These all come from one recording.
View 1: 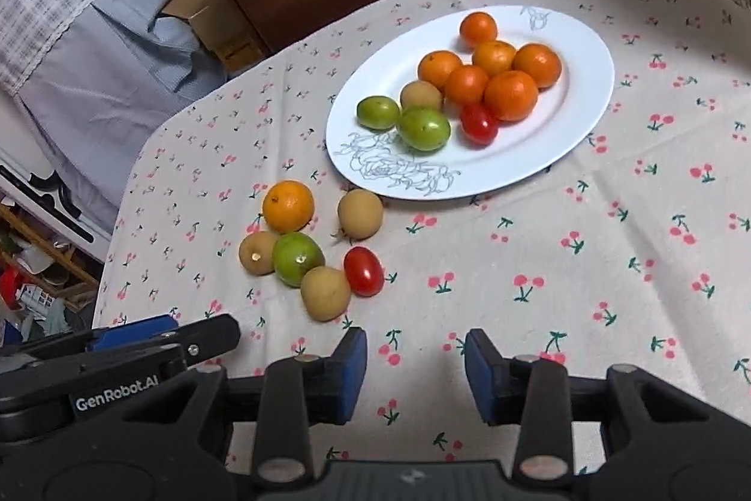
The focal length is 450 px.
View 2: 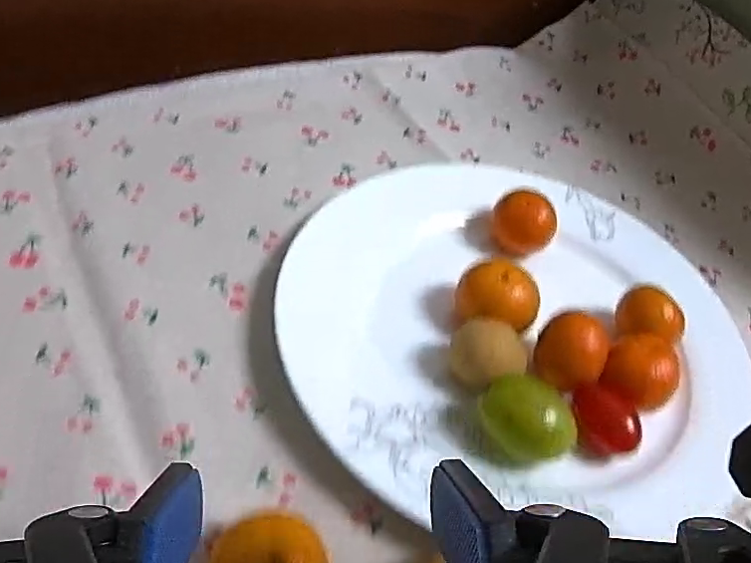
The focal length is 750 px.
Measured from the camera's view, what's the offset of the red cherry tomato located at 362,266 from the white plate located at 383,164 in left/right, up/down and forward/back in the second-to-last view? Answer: 0.7 cm left, 6.0 cm down, 4.6 cm back
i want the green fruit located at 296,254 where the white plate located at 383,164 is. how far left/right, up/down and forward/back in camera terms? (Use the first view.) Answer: 4.6 cm right, 5.4 cm up, 3.1 cm forward
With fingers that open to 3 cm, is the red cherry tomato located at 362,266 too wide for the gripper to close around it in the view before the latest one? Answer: no
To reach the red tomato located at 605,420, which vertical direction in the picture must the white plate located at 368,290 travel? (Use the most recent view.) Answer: down
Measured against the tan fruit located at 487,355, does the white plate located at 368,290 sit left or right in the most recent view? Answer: left
